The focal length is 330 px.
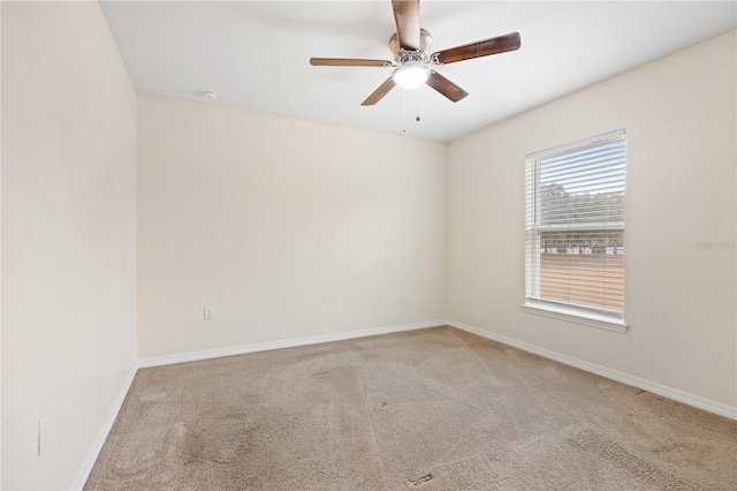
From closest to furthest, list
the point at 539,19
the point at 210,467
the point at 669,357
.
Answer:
the point at 210,467 → the point at 539,19 → the point at 669,357

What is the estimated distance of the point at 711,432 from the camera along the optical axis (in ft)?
6.59

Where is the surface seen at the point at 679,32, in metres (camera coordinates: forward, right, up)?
(2.20, 2.05, 1.40)

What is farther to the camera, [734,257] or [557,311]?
[557,311]

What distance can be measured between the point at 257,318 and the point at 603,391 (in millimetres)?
3157

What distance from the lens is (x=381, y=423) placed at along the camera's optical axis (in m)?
2.12

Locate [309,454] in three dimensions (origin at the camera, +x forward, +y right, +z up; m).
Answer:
(1.81, -0.32, -1.13)

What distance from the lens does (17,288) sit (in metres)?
1.13

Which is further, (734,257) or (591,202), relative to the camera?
(591,202)

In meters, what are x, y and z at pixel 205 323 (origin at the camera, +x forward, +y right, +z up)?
(3.31, -1.62, -0.77)

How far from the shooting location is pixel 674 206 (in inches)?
96.3

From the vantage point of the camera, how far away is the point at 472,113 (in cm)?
356

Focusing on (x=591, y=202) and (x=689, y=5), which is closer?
(x=689, y=5)

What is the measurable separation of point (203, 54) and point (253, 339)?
8.58 ft

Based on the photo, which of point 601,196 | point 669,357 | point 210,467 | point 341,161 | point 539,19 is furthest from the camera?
point 341,161

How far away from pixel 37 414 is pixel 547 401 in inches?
111

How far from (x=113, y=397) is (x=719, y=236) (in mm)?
4155

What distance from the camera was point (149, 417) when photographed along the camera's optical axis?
7.16 ft

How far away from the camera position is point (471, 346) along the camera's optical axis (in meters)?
3.68

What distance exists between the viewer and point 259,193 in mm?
3525

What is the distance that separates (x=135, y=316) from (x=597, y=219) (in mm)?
4186

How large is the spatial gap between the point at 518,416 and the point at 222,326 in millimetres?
2749

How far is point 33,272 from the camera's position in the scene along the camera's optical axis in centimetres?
123
